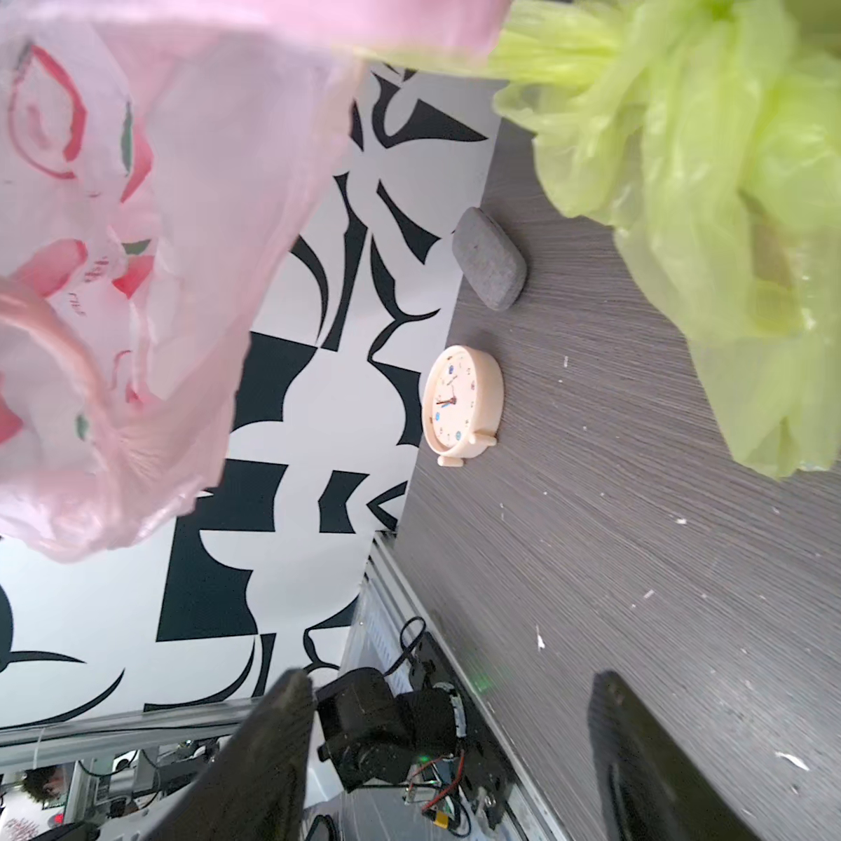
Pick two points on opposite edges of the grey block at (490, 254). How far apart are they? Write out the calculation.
Real span ≈ 6.8 cm
Opposite edges: (464, 275), (510, 240)
Span in the image = √((510 - 464)² + (275 - 240)²) = 58 px
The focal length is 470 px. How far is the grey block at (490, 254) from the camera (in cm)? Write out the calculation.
Distance from the camera = focal length · real span / span in the image = 470 · 6.8 / 58 = 55.1 cm
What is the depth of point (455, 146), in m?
0.661
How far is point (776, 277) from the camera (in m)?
0.162
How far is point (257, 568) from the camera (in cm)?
69.4
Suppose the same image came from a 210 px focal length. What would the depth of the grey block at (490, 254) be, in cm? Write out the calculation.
Distance from the camera = focal length · real span / span in the image = 210 · 6.8 / 58 = 24.6 cm
